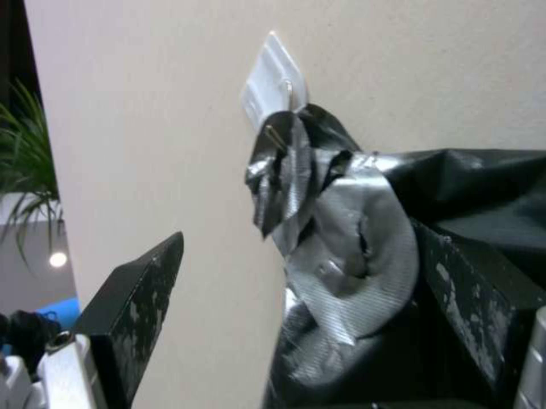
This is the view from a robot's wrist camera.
**Which object lies further away from the lens, the surface at (327, 322) or the surface at (98, 86)?**
The surface at (98, 86).

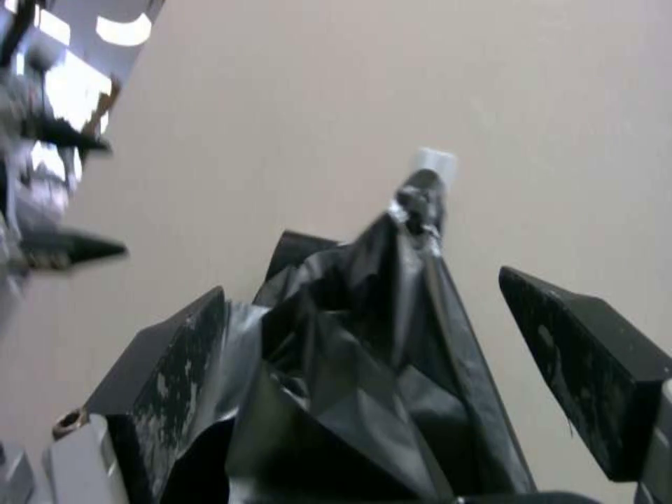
**Which object lies further away from the lens, the surface at (197, 92) or the surface at (495, 43)?**
The surface at (197, 92).

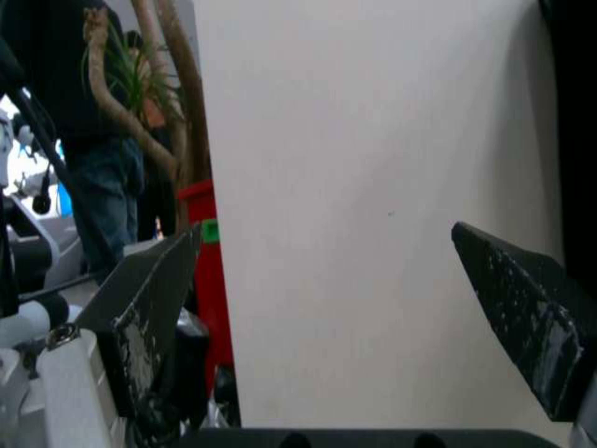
**Which object lies further away from the lens, the surface at (207, 335) or the surface at (288, 99)?**
The surface at (207, 335).

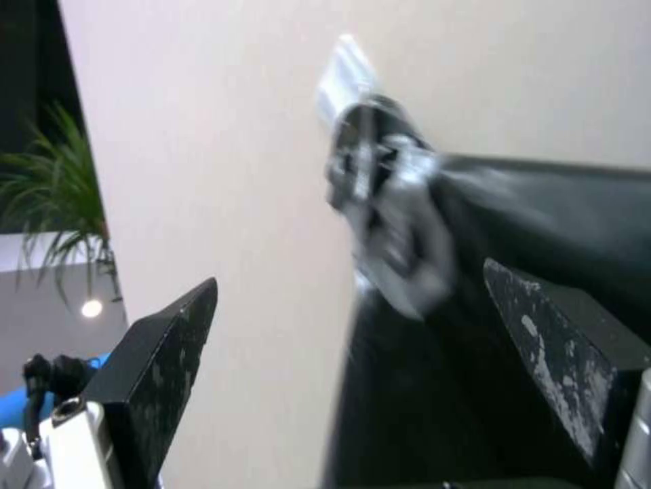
**Which object lies further away from the lens, the surface at (525, 128) or the surface at (413, 119)?**
The surface at (413, 119).

